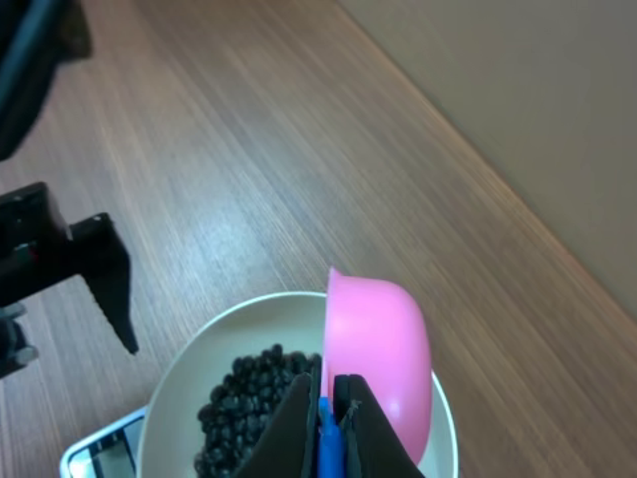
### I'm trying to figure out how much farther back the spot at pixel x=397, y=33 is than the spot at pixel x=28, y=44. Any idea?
~408 mm

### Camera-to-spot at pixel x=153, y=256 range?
~388 mm

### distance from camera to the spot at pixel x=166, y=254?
~391 mm

